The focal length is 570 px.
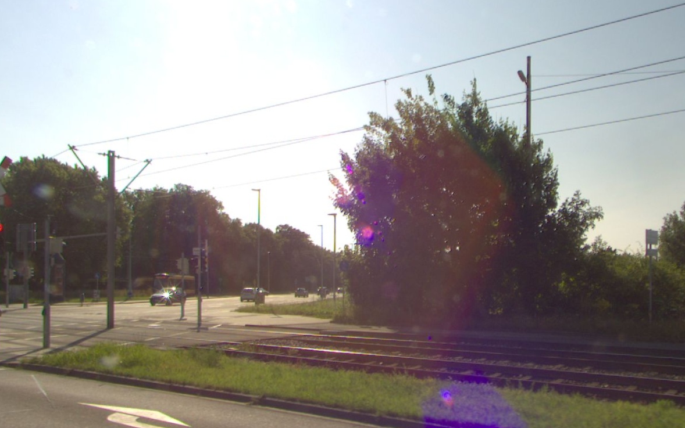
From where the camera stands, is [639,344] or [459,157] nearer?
[639,344]

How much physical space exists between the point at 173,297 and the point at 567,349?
148 feet

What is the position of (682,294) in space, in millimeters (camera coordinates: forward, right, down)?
(19404, 12319, 2753)

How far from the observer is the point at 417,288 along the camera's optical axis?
91.6 ft

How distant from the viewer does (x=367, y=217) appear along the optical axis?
93.9 ft

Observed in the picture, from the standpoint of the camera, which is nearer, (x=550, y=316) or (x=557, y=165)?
(x=550, y=316)

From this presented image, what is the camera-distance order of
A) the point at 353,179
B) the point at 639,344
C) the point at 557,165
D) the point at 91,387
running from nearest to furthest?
the point at 91,387, the point at 639,344, the point at 557,165, the point at 353,179

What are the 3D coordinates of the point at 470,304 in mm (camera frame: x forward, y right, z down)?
(25263, 5813, 3919)

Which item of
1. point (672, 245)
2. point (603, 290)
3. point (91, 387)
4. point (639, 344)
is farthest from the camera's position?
point (672, 245)

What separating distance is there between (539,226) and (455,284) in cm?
441

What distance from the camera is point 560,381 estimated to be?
1040 cm

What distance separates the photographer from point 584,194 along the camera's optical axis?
23.2m

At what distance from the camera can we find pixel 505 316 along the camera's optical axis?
23535 mm

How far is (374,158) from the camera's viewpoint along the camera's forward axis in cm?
2639

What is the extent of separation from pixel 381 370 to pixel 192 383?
423 centimetres

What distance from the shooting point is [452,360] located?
1362 centimetres

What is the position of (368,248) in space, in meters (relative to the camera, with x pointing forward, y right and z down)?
(29.32, 1.37, 1.70)

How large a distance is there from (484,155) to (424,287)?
21.4ft

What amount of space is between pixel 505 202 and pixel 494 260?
2536 millimetres

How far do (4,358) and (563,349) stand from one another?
13.7 meters

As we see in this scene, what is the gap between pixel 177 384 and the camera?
8.92 m

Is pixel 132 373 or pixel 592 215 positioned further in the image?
pixel 592 215

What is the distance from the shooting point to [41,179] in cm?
8108
